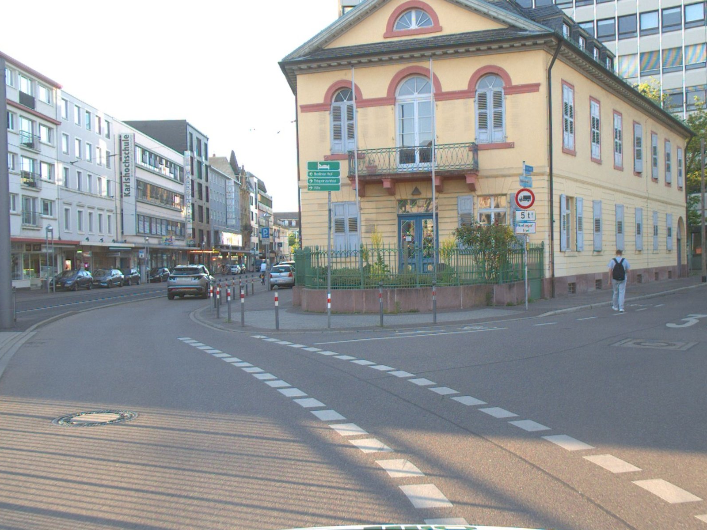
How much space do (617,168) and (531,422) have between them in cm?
2854

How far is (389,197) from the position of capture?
27007 millimetres

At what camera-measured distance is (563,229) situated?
26334 mm

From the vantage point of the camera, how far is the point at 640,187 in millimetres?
36011

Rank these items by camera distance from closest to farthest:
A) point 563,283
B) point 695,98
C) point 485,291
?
point 485,291, point 563,283, point 695,98

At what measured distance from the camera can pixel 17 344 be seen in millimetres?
14103

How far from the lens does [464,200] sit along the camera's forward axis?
1025 inches

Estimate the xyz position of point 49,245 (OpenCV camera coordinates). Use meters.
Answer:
(-20.83, -1.30, 49.83)

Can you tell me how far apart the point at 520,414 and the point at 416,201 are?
2192 cm

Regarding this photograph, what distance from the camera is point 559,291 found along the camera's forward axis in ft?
85.3

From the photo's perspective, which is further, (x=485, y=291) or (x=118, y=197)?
(x=118, y=197)

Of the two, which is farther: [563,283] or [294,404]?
[563,283]

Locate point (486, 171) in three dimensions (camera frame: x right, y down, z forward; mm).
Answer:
(4839, -3246, 25704)

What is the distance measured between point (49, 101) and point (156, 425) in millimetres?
59191

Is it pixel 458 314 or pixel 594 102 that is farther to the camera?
pixel 594 102

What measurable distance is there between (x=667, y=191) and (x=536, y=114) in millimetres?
20009

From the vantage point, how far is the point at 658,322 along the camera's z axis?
1529 cm

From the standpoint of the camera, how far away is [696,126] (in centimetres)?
4851

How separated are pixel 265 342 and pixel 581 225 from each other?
60.1ft

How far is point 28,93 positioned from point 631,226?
45.5 m

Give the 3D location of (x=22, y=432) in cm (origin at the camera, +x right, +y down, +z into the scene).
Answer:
(-289, 140, 637)

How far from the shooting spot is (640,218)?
35.6m

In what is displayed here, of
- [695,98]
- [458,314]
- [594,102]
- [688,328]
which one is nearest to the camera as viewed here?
[688,328]
